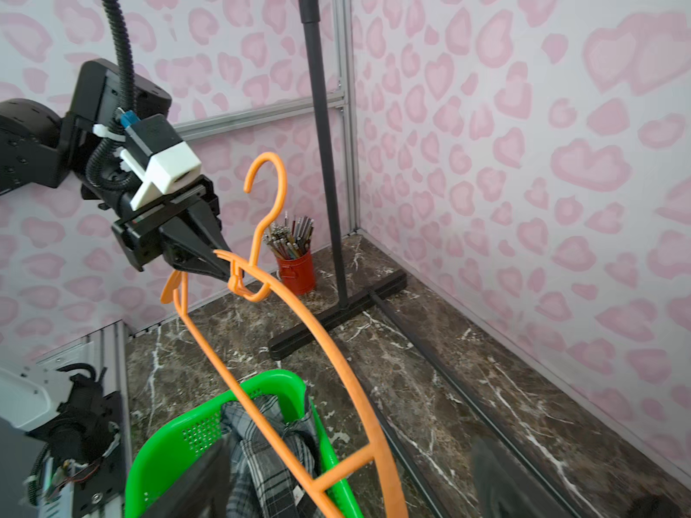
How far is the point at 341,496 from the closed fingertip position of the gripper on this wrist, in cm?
37.1

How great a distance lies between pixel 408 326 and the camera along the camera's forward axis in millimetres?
682

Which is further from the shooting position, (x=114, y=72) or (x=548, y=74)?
(x=548, y=74)

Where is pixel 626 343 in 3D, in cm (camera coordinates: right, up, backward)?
(45.5, -12.8, -45.9)

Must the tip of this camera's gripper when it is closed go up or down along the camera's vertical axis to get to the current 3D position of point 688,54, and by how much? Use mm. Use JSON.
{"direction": "up", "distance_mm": 261}

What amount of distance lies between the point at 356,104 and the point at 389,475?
33.89 inches

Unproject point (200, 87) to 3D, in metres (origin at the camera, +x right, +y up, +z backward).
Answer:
(-0.314, 0.348, -0.637)

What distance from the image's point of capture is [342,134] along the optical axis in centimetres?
85.9

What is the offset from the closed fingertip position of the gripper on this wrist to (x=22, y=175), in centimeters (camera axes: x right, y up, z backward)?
(-29.4, 12.1, -17.2)

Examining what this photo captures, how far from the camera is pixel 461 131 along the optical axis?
57.5 centimetres

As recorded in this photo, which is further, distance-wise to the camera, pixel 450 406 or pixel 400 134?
pixel 400 134

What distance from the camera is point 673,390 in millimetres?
428

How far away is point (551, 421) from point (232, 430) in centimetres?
54.6

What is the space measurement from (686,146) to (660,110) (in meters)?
0.05

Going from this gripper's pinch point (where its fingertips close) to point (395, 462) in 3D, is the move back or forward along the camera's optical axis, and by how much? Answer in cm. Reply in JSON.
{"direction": "back", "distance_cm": 2.3}

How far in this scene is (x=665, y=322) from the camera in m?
0.41

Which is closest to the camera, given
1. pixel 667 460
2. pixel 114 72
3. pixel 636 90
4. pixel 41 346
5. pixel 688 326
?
pixel 114 72

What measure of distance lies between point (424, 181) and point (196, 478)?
2.317ft

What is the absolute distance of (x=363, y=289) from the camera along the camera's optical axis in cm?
72.8

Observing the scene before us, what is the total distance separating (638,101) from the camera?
356 mm

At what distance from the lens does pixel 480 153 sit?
0.56 meters

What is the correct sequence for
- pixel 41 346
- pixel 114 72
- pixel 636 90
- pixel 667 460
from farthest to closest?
pixel 41 346 → pixel 667 460 → pixel 636 90 → pixel 114 72

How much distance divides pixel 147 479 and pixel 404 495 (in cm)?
52.4

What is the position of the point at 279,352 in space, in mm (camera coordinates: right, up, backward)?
(-143, -189, -634)

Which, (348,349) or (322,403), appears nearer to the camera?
(322,403)

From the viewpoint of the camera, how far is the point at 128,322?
781mm

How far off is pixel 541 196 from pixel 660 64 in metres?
0.20
